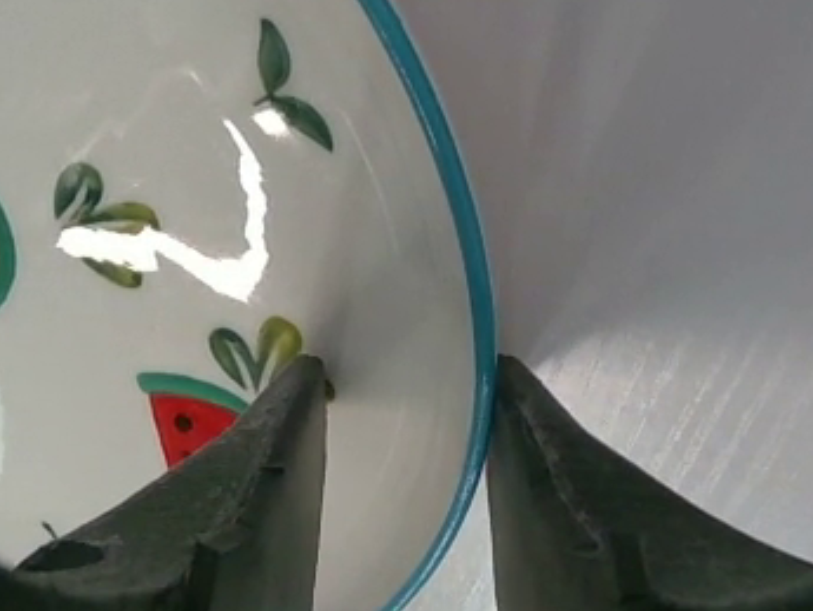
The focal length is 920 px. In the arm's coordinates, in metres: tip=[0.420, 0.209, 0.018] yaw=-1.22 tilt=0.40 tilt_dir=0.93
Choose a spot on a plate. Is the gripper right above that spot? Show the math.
Plate: pixel (50, 126)
Where the gripper would land: (406, 370)
Offset right in the picture ≈ -0.049 m
Offset up in the picture ≈ 0.041 m
Picture right, in the arm's axes = (cos(yaw), sin(yaw)) = (cos(-1.22), sin(-1.22)) = (0.344, -0.939)
Picture up, in the arm's axes = (-sin(yaw), cos(yaw)) = (0.939, 0.344)
Move = offset right · picture right + offset up · picture up = -0.049 · (0.344, -0.939) + 0.041 · (0.939, 0.344) = (0.022, 0.060) m
New position = tip + move = (0.420, 0.209) + (0.022, 0.060) = (0.442, 0.269) m
Length of the move = √(0.022² + 0.060²) = 0.064 m
Lined up (within 0.02 m)? 0.064 ≥ 0.02, so no
